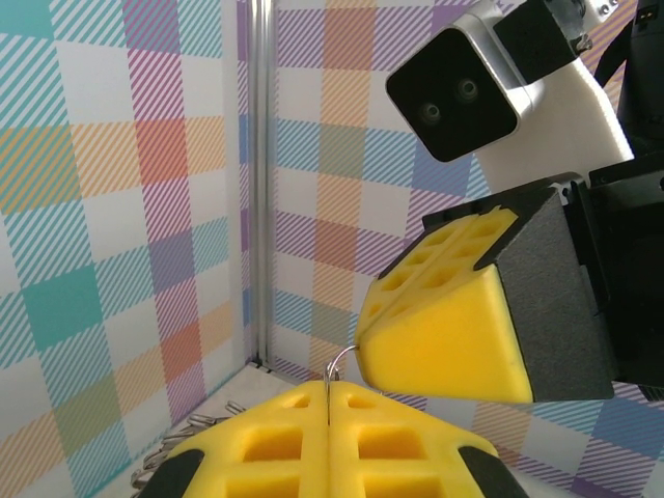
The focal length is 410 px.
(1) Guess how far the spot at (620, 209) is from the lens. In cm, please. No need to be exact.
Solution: 12 centimeters.
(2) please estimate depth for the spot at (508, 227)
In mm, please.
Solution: 111 millimeters.
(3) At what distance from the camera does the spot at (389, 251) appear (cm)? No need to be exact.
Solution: 73 centimeters.
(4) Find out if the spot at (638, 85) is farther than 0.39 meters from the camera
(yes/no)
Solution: No.
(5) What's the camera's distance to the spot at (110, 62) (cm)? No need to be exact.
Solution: 49 centimeters.
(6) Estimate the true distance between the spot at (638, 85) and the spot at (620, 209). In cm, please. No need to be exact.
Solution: 8 centimeters.
